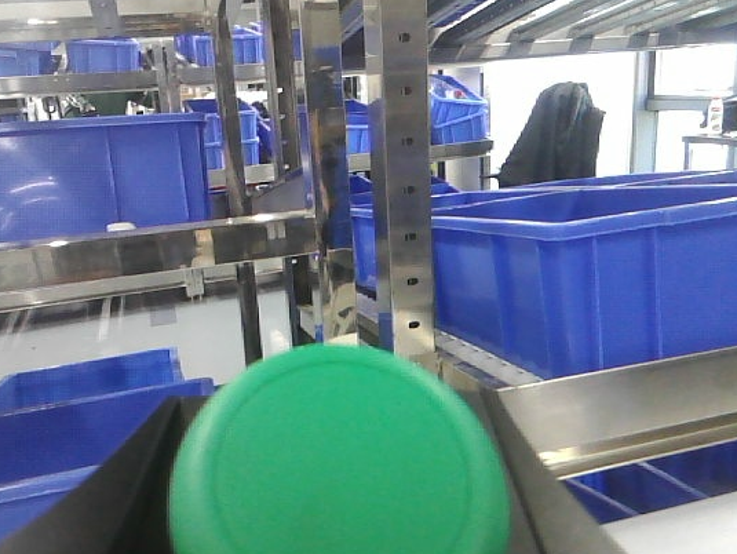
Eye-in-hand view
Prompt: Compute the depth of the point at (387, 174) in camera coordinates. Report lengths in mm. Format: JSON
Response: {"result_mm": 684}

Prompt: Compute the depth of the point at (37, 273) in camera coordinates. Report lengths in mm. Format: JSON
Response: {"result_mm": 576}

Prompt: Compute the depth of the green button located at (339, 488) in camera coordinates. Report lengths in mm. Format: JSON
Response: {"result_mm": 75}

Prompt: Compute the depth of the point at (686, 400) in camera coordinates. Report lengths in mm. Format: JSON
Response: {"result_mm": 699}

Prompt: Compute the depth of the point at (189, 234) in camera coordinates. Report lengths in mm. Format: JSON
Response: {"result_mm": 610}

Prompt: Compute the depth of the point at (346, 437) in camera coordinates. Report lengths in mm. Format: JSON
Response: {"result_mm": 78}

